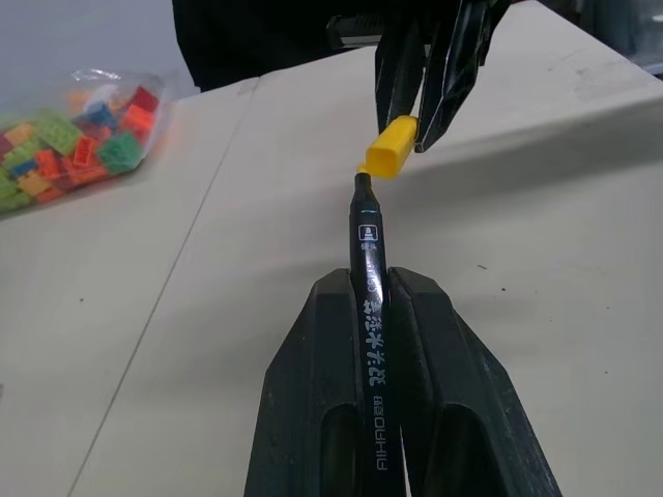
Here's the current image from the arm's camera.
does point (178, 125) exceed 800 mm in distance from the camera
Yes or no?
No

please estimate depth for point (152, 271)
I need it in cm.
30.9 cm

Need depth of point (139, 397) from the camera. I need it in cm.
22.3 cm

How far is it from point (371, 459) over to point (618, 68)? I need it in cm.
41.0 cm

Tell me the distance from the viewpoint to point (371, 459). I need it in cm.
7.1 cm

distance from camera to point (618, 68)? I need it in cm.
34.5 cm

